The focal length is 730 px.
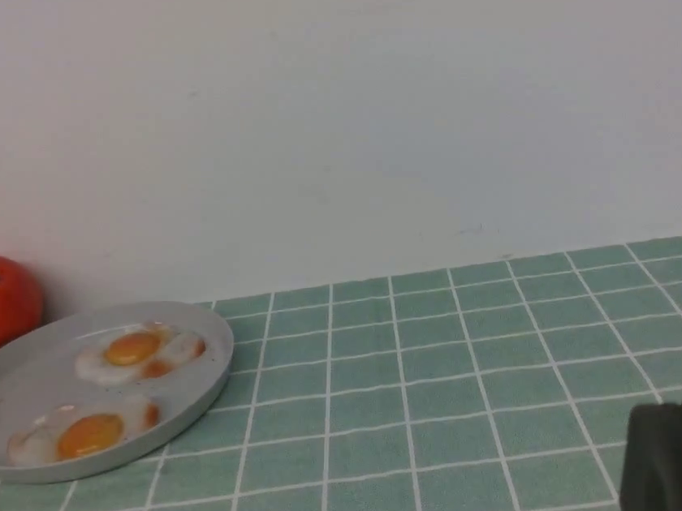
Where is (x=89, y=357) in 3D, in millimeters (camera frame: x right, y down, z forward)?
(-180, 74, 541)

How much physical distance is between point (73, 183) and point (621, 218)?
427mm

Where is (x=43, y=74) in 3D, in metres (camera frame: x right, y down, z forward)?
(-0.206, -0.126, 0.533)

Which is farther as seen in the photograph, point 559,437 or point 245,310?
point 245,310

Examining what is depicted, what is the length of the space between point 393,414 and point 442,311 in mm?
124

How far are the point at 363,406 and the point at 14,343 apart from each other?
0.27 metres

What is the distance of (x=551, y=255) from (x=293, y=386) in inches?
9.83

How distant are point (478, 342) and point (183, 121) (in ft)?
0.87

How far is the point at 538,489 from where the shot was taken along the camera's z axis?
364mm

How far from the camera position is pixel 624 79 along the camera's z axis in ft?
1.76

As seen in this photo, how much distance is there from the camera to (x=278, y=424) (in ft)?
1.47

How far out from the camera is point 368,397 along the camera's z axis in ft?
1.51

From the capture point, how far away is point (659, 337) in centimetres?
46.8

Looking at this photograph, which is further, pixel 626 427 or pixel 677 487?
pixel 626 427

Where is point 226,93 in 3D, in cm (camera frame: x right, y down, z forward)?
(-8.2, -11.6, 54.0)

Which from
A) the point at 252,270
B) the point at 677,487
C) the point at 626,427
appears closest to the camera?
the point at 677,487

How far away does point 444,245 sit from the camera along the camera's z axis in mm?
595

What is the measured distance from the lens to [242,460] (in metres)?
0.42

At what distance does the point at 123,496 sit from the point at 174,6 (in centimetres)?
31.8

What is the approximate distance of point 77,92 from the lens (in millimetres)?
540

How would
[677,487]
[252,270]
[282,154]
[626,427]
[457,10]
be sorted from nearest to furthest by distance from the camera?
[677,487]
[626,427]
[457,10]
[282,154]
[252,270]

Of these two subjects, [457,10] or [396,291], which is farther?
[396,291]

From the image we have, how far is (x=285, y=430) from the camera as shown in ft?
1.45
